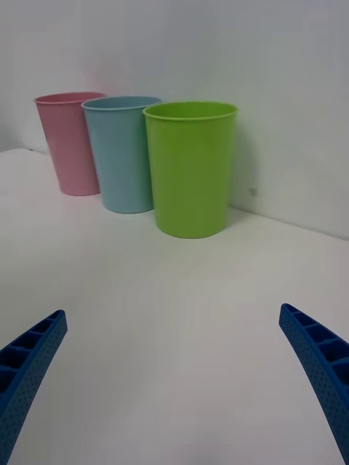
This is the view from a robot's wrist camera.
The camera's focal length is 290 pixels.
Input: How long is the lime green bin at <189, 155> in actual size?
1) 432 millimeters 2) 262 millimeters 3) 159 millimeters 4) 96 millimeters
Output: 2)
Input: Determine the physical width of the lime green bin at <189, 155>.
1) 142 millimeters 2) 251 millimeters
Output: 1)
Input: How much distance lies between the light blue bin at <118, 136> and the pink bin at <65, 126>, point to point?
1) 79 millimeters 2) 164 millimeters 3) 340 millimeters 4) 707 millimeters
Output: 2)
Input: Which is further into the scene, the light blue bin at <118, 136> or the pink bin at <65, 126>?
1) the pink bin 2) the light blue bin
Output: 1)
